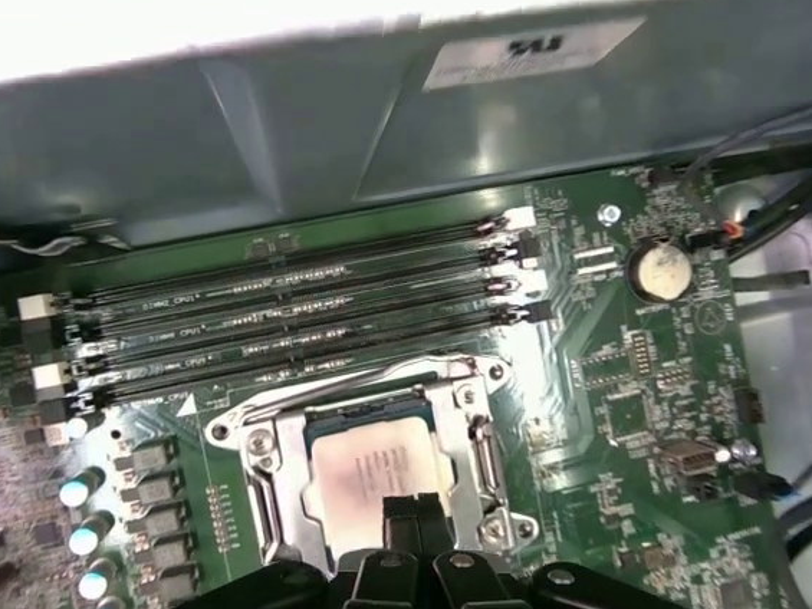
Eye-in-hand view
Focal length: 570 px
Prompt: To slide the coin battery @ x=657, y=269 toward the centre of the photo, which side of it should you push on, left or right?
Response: right

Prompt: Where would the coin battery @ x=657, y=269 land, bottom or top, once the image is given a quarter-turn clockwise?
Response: bottom

